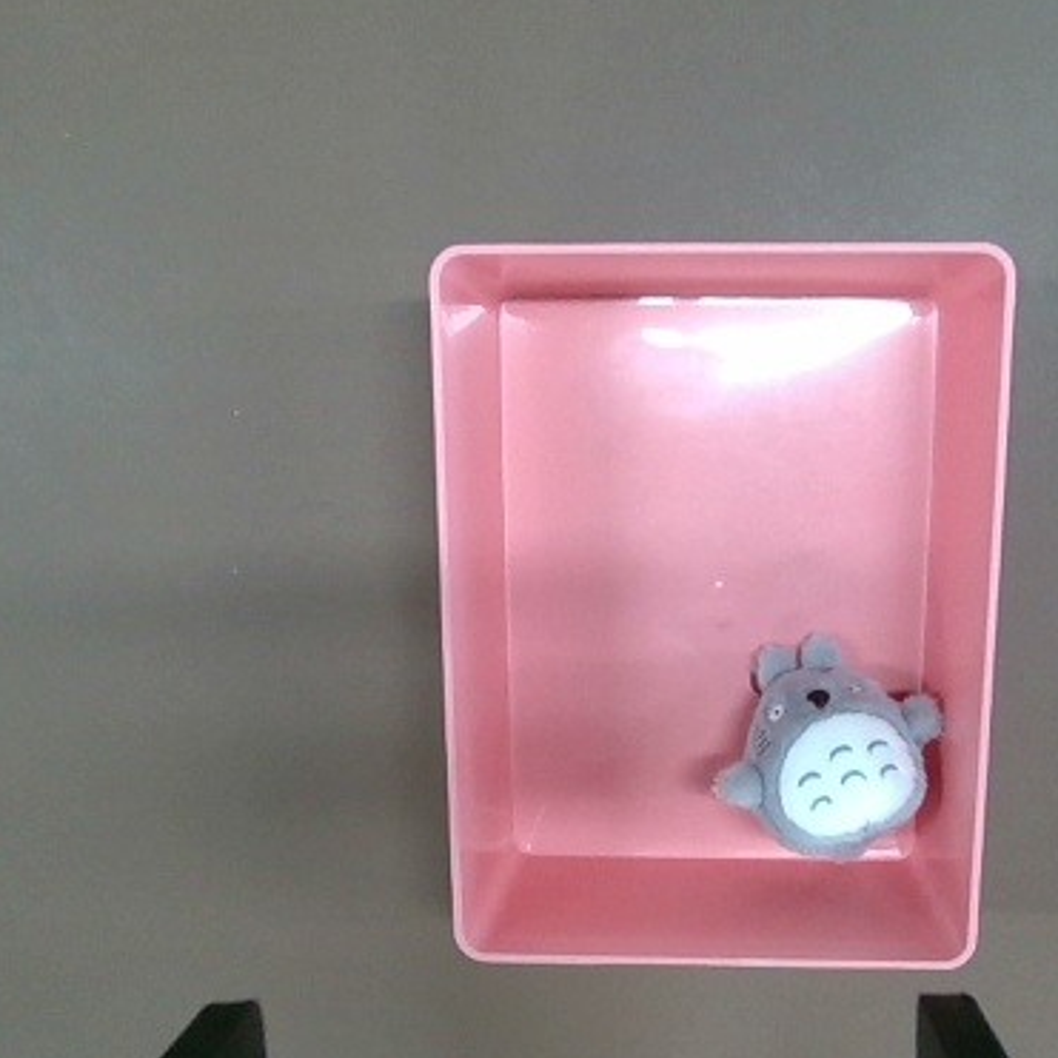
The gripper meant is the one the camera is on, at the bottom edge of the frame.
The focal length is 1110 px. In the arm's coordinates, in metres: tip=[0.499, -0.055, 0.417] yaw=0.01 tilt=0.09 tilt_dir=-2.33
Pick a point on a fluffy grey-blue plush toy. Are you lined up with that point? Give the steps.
Fluffy grey-blue plush toy: at (834, 768)
Going straight down, the gripper lands at: (685, 585)
Gap right in the picture ≈ 0.071 m
Gap up in the picture ≈ -0.077 m
Picture right, in the arm's axes = (cos(yaw), sin(yaw)) = (cos(0.01), sin(0.01)) = (1.000, 0.010)
Picture up, in the arm's axes = (-sin(yaw), cos(yaw)) = (-0.010, 1.000)
Move = gap right × picture right + gap up × picture up = 0.071 × (1.000, 0.010) + (-0.077) × (-0.010, 1.000) = (0.072, -0.076) m
Goal = tip + move = (0.499, -0.055) + (0.072, -0.076) = (0.571, -0.131) m
Length of the move = √(0.072² + (-0.076)²) = 0.105 m
Lined up (within 0.02 m)? 0.105 ≥ 0.02, so no
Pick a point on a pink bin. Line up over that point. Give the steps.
Pink bin: at (711, 452)
Going straight down, the gripper lands at: (685, 585)
Gap right in the picture ≈ 0.014 m
Gap up in the picture ≈ 0.069 m
Picture right, in the arm's axes = (cos(yaw), sin(yaw)) = (cos(0.01), sin(0.01)) = (1.000, 0.010)
Picture up, in the arm's axes = (-sin(yaw), cos(yaw)) = (-0.010, 1.000)
Move = gap right × picture right + gap up × picture up = 0.014 × (1.000, 0.010) + 0.069 × (-0.010, 1.000) = (0.013, 0.069) m
Goal = tip + move = (0.499, -0.055) + (0.013, 0.069) = (0.512, 0.014) m
Length of the move = √(0.013² + 0.069²) = 0.070 m
Lined up already (within 0.02 m)? 0.070 ≥ 0.02, so no
